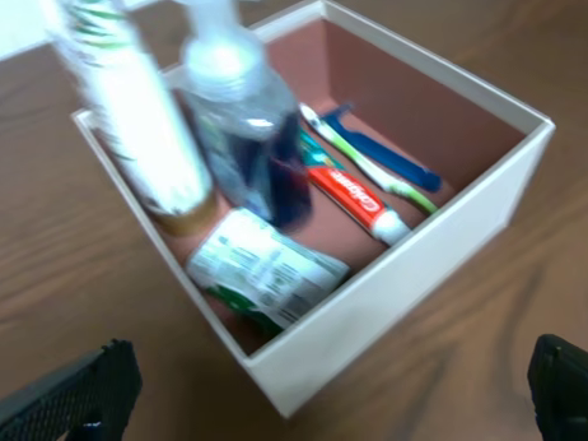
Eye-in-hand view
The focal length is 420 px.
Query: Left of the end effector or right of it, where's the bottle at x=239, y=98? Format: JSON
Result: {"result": "left"}
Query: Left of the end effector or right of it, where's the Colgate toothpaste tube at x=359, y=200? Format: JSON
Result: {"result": "right"}
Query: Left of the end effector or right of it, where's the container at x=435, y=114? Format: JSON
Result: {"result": "right"}
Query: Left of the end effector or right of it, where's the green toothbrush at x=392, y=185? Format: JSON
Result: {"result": "right"}
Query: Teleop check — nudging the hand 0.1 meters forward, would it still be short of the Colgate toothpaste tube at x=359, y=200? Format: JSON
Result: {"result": true}
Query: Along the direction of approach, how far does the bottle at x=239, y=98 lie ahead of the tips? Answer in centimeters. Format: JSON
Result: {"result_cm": 14.6}
